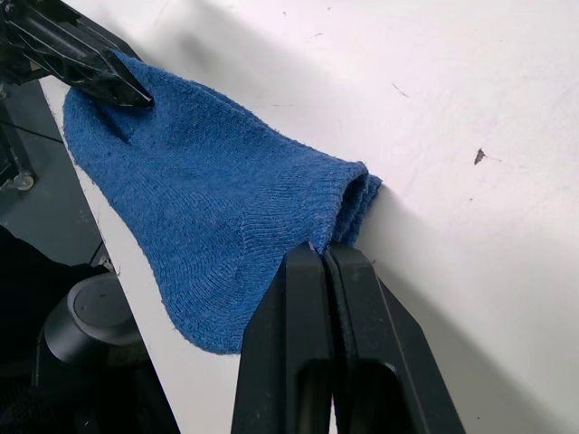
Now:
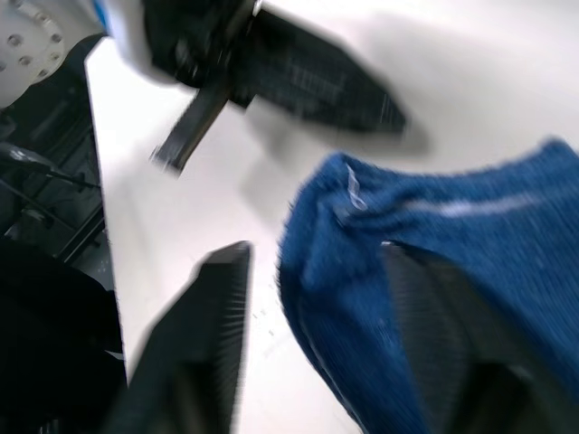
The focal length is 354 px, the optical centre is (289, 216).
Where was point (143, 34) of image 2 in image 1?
out of view
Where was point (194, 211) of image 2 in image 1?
hidden
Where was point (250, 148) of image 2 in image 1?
[187, 14]
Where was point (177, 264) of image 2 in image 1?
hidden
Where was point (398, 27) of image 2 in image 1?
out of view
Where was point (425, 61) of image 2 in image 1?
out of view
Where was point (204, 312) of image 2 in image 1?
on the gripper
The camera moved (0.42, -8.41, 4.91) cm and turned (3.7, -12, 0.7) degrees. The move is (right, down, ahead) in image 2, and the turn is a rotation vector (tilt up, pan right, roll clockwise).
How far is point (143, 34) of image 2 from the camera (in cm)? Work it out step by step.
Same point in image 1: out of view, so can't triangulate
Depth ≈ 13.7 cm
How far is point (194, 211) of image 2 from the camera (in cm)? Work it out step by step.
Same point in image 1: hidden, so can't triangulate
Depth ≈ 21.7 cm
